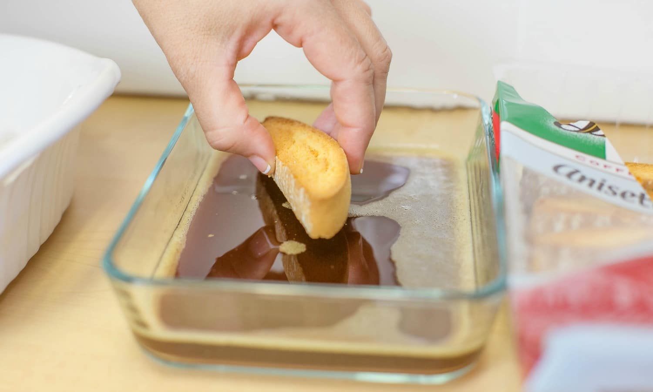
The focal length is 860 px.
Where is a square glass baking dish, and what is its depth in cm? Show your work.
Position in the image: (328, 310)
Edges: (119, 297), (501, 228)
Size in the image = sqrt((501 - 119)^2 + (297 - 228)^2) = 388 px
Actual size ≈ 21.2 cm
Distance from the camera = focal length * actual size / size in the image = 860 * 21.2 / 388 = 47.0 cm
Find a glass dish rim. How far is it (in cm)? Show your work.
Position in the image: (327, 289)
Edges: (108, 247), (503, 221)
Size in the image = sqrt((503 - 108)^2 + (247 - 221)^2) = 396 px
Actual size ≈ 20.3 cm
Distance from the camera = focal length * actual size / size in the image = 860 * 20.3 / 396 = 44.1 cm
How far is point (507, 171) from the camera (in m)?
0.499
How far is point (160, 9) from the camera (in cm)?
53.5
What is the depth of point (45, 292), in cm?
54.7
